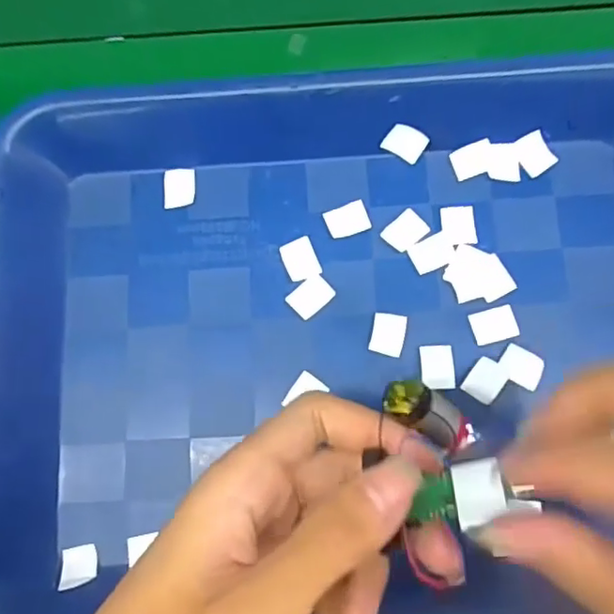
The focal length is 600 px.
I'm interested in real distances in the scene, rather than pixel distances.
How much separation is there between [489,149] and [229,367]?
6.71 inches

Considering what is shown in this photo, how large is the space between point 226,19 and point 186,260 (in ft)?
0.531

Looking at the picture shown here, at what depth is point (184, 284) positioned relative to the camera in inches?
11.73

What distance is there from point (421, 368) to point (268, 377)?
7.2 cm

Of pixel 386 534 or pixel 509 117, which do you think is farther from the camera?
pixel 509 117

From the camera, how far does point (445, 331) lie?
0.936 ft

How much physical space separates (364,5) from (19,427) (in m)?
0.321

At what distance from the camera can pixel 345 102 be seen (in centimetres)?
28.4

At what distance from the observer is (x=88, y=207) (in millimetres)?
307

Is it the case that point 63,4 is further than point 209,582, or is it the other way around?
point 63,4

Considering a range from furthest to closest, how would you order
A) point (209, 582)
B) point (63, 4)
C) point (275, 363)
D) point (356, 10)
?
1. point (356, 10)
2. point (63, 4)
3. point (275, 363)
4. point (209, 582)

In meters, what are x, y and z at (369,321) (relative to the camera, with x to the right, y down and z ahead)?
(0.030, 0.007, 0.287)

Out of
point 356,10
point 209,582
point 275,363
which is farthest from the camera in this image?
point 356,10

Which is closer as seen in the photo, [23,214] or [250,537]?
[250,537]

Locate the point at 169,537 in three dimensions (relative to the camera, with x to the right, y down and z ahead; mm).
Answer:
(-42, 70, 181)

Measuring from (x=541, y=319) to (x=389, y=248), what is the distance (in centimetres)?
8.0

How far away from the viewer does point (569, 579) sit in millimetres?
157

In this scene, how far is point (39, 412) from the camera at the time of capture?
0.277 metres

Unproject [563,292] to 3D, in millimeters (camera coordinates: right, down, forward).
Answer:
(123, -7, 286)

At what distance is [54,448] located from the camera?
0.918ft

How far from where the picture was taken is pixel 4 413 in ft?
0.867

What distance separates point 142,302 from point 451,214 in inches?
6.31

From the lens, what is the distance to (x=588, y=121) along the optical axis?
296 millimetres
